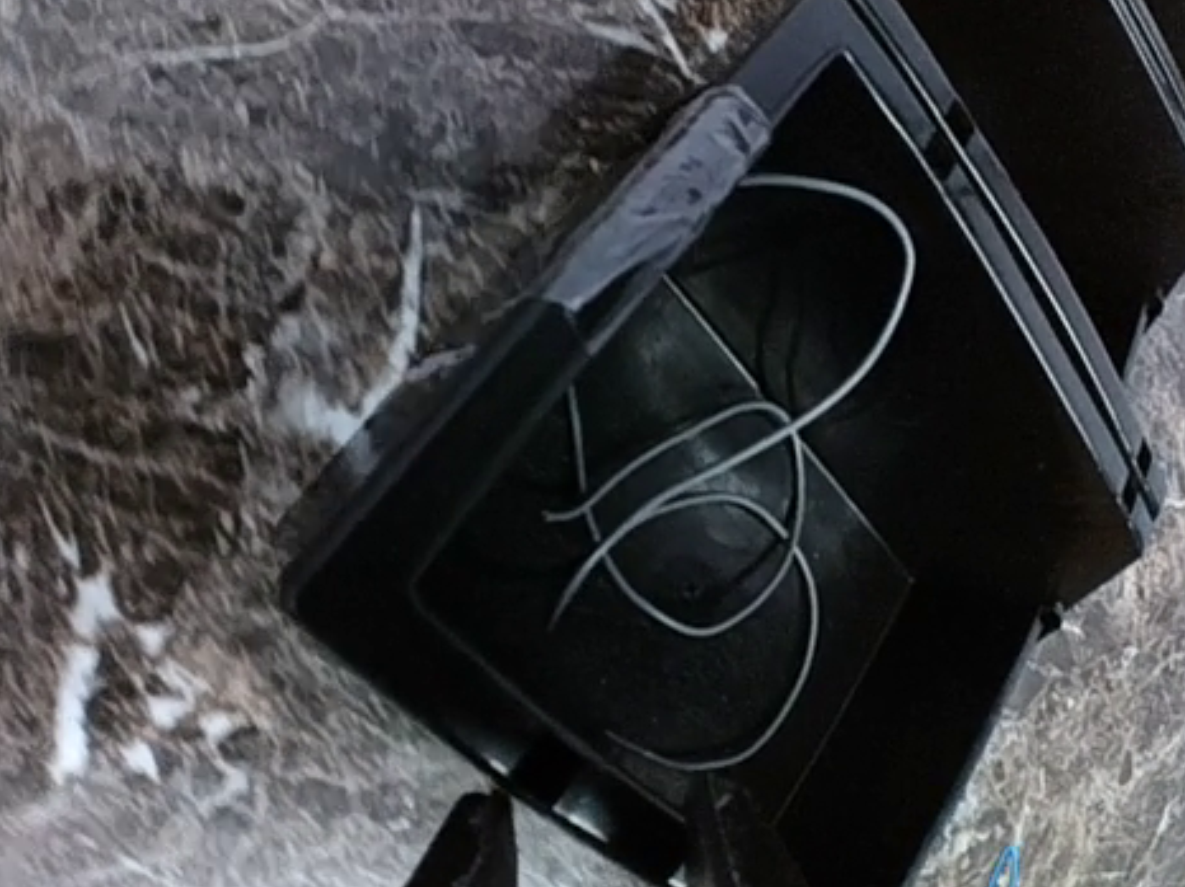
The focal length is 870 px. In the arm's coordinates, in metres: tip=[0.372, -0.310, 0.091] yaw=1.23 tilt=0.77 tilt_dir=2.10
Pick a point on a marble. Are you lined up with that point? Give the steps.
Marble: pixel (214, 67)
Where the gripper would land if it went straight down: (602, 823)
Offset right in the picture ≈ -0.038 m
Offset up in the picture ≈ 0.120 m
Picture right, in the arm's axes = (cos(yaw), sin(yaw)) = (cos(1.23), sin(1.23)) = (0.334, 0.942)
Picture up, in the arm's axes = (-sin(yaw), cos(yaw)) = (-0.942, 0.334)
Move = offset right · picture right + offset up · picture up = -0.038 · (0.334, 0.942) + 0.120 · (-0.942, 0.334) = (-0.126, 0.004) m
Goal = tip + move = (0.372, -0.310) + (-0.126, 0.004) = (0.246, -0.306) m
Length of the move = √((-0.126)² + 0.004²) = 0.126 m
Lined up (within 0.02 m)? 0.126 ≥ 0.02, so no
